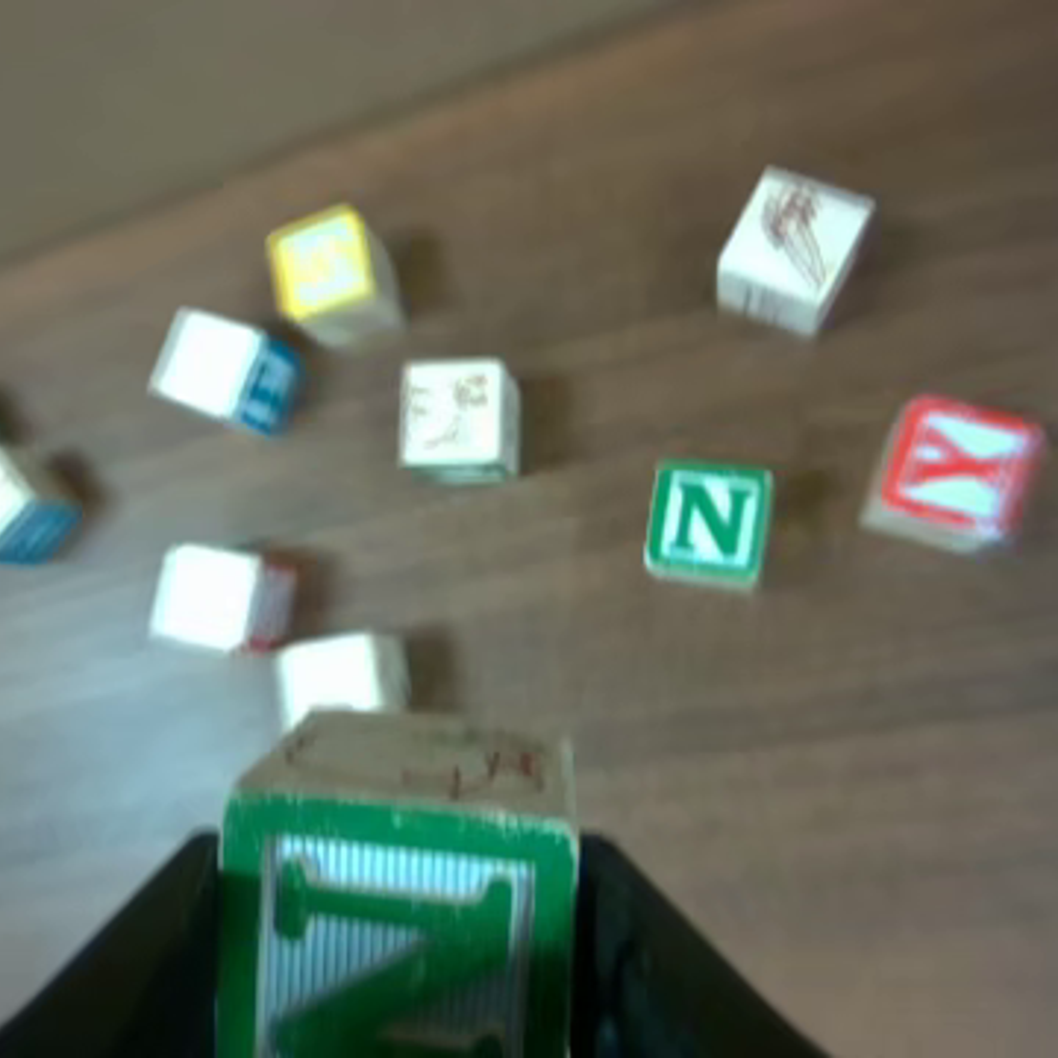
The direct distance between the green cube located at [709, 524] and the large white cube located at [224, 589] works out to 15 centimeters.
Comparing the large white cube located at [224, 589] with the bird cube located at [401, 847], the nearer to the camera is the bird cube.
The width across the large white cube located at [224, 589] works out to 4 centimeters.
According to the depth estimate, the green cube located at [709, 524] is 25 centimeters from the camera.
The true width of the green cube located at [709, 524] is 3 centimeters.
